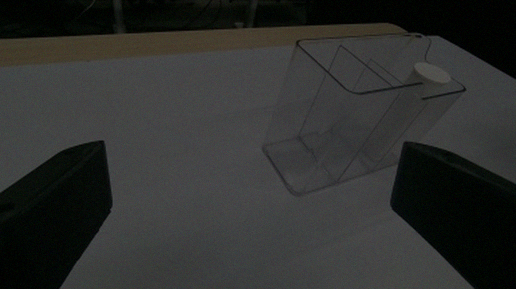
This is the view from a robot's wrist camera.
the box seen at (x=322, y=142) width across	14.2 centimeters.
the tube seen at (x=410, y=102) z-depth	19.3 centimeters.
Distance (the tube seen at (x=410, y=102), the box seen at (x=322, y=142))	6.6 centimeters.
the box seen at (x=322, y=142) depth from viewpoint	19.2 centimeters.
